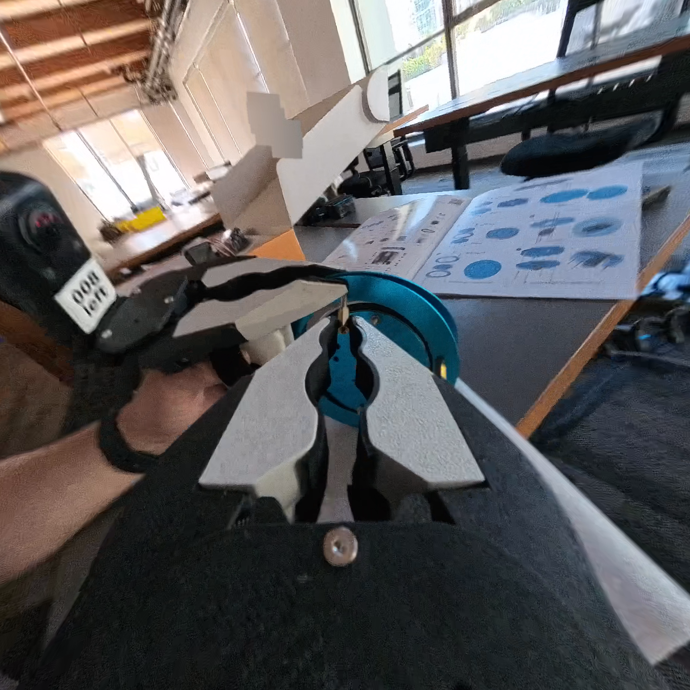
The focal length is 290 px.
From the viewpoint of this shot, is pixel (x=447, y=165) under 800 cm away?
yes
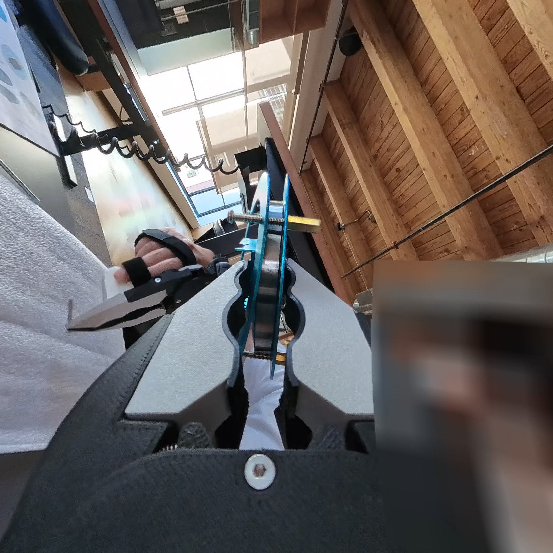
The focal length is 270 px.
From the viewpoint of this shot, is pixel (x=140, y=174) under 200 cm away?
no
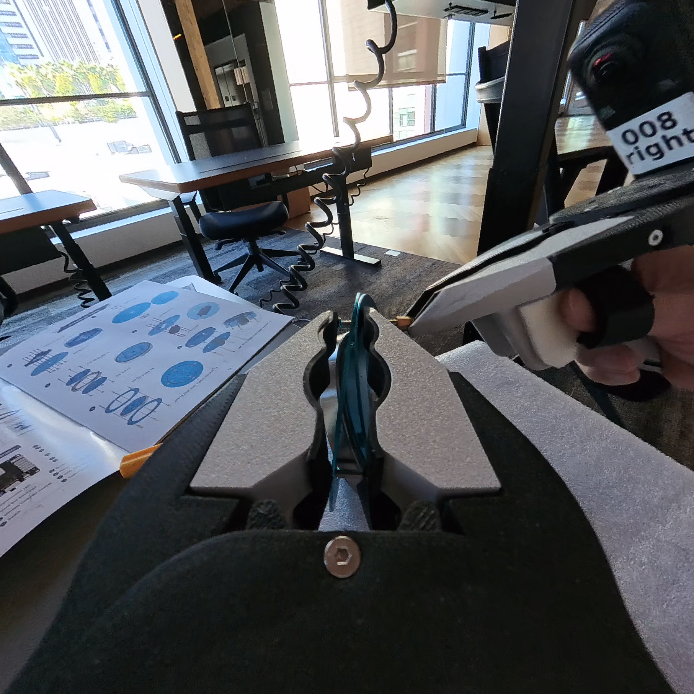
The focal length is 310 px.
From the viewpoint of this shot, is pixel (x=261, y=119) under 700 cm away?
yes
